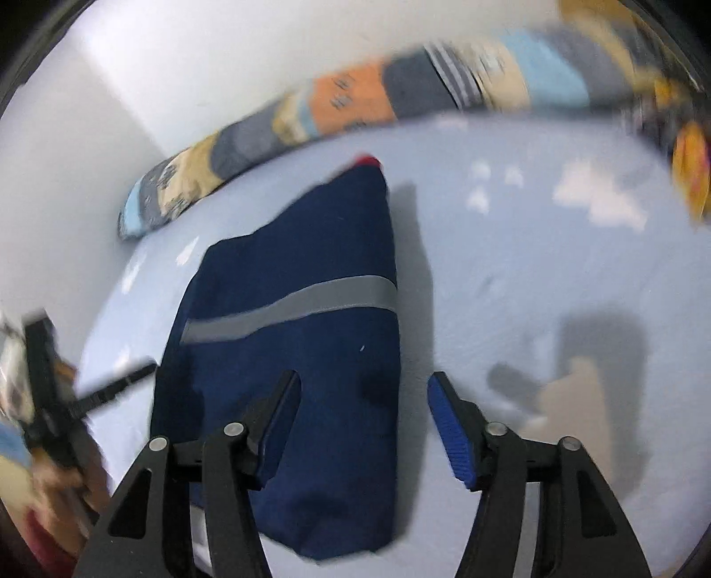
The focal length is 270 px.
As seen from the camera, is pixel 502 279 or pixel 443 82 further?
pixel 443 82

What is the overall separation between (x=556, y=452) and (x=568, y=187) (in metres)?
0.32

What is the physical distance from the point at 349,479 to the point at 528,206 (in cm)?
30.6

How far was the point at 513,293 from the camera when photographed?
204 mm

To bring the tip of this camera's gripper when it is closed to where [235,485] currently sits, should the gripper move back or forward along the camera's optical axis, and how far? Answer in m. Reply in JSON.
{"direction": "back", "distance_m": 0.078}

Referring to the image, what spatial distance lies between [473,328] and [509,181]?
8.38 inches

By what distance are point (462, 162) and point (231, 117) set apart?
43.74 inches

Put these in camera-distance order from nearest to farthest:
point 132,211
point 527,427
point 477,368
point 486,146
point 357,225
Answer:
point 527,427 → point 477,368 → point 357,225 → point 486,146 → point 132,211

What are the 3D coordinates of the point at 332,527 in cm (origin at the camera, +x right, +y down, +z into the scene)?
(-1.7, 13.5, 12.5)

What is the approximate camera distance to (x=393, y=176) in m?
0.36

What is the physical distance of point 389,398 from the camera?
0.538 ft

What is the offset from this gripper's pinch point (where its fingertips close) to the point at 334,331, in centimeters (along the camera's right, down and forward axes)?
(-1.9, -1.8, 5.7)

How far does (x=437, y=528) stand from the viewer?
13.1 centimetres

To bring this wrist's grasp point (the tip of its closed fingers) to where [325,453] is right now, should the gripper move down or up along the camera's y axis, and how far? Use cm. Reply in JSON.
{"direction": "down", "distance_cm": 5.4}

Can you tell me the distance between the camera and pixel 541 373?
0.16 metres

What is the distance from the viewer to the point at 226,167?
0.60 meters

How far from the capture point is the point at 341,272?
20.9cm

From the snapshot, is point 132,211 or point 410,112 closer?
point 410,112

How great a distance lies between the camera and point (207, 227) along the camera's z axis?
521mm

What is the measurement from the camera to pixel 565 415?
0.14 meters

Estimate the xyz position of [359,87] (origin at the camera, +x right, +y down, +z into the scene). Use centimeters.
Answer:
(-0.3, -45.6, 44.3)

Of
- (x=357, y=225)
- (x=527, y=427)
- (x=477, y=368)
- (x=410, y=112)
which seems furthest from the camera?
(x=410, y=112)

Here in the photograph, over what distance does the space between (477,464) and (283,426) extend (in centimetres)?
6.5

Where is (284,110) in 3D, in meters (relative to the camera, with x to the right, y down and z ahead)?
(-0.175, -0.448, 0.499)

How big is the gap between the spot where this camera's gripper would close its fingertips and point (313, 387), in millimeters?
54

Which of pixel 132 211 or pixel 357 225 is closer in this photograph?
pixel 357 225

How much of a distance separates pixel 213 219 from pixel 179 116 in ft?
3.00
